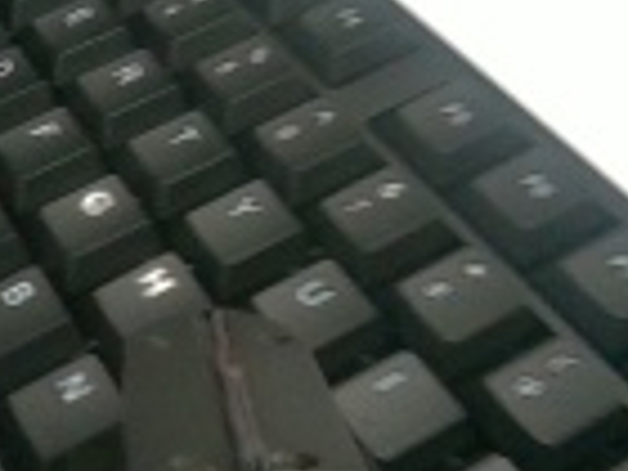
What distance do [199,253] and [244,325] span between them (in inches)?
1.86

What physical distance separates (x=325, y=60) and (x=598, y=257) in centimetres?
5.8

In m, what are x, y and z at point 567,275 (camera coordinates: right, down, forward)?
(0.035, 0.006, 0.149)

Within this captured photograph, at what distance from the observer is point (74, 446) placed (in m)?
0.13

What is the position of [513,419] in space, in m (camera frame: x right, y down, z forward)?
(0.026, 0.024, 0.134)

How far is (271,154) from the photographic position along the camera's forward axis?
0.532 feet

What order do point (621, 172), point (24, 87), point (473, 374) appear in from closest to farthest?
point (473, 374)
point (24, 87)
point (621, 172)

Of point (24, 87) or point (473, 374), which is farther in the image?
point (24, 87)

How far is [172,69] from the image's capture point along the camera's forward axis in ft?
0.59

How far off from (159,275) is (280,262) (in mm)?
19

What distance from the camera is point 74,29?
0.18 metres

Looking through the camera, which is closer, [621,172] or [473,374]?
[473,374]

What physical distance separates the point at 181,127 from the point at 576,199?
0.06 m

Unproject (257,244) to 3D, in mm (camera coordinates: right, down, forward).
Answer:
(-9, 1, 150)

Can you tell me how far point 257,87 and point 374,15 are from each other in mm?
27

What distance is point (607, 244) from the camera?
153 millimetres

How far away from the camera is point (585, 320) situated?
0.15 m

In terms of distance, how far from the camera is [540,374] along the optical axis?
5.44 inches

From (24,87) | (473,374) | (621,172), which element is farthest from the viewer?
(621,172)

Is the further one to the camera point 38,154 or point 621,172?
point 621,172

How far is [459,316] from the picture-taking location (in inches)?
5.64

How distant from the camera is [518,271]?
0.506 feet
